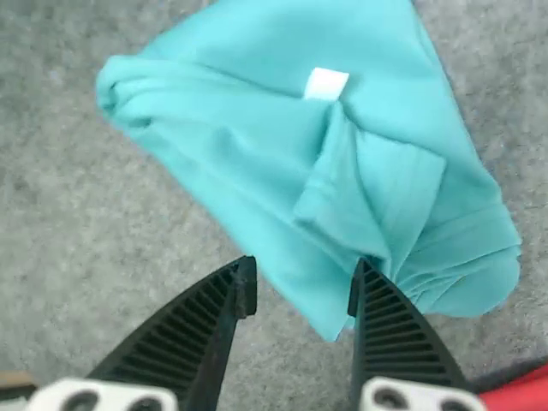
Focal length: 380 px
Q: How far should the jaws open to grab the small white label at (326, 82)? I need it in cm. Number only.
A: 1.5
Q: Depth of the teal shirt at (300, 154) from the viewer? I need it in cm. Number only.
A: 14.9
